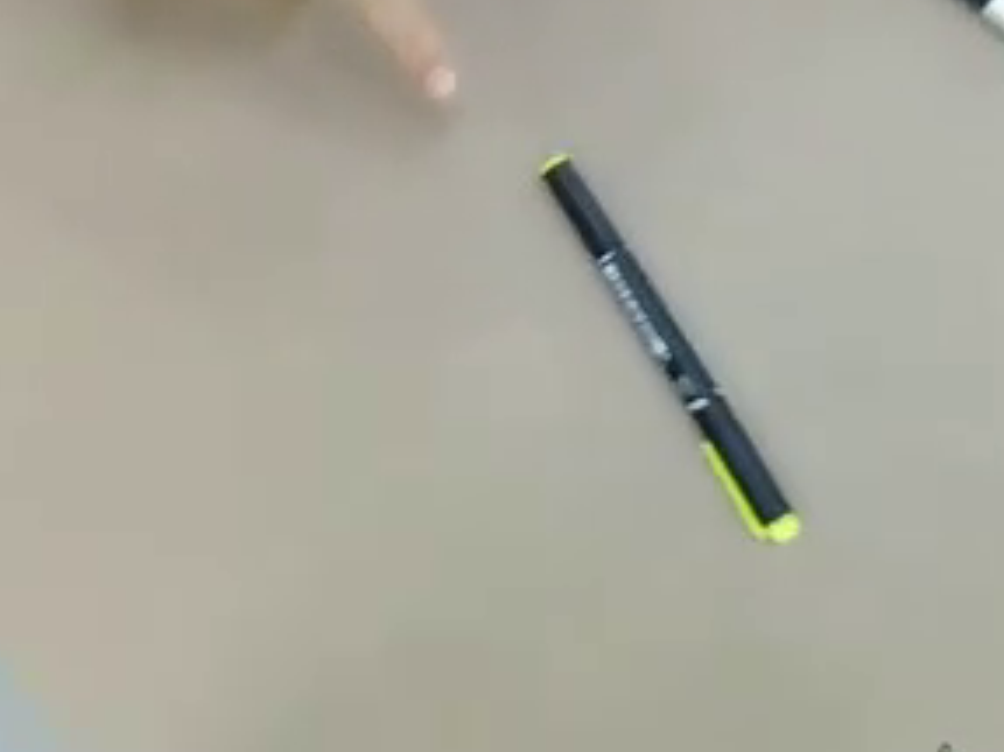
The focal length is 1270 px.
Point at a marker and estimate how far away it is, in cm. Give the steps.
Location: (725, 445)
Edge pixels: (553, 157), (784, 541)
Span in pixels = √((784 − 553)² + (541 − 157)²) = 448 px
Physical span ≈ 13.5 cm
Distance = focal length × physical span / span in pixels = 1270 × 13.5 / 448 = 38.3 cm
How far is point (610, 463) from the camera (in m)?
0.383
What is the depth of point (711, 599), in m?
0.380
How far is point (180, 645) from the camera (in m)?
0.392
